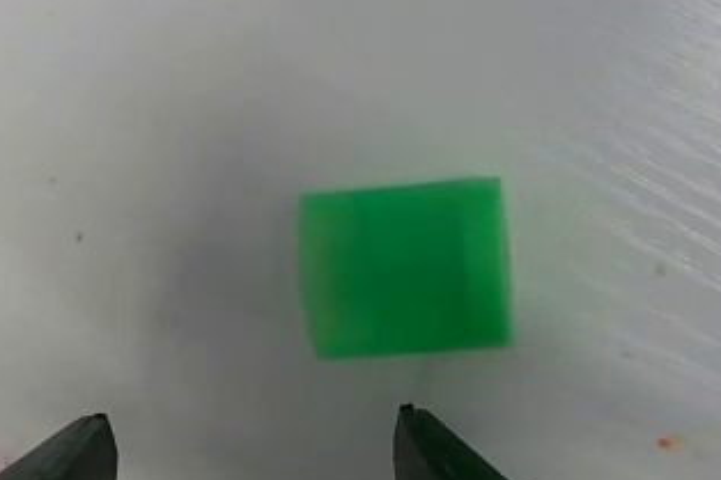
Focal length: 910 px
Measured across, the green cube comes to 3.4 centimeters.
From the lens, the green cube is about 14.7 centimeters away.
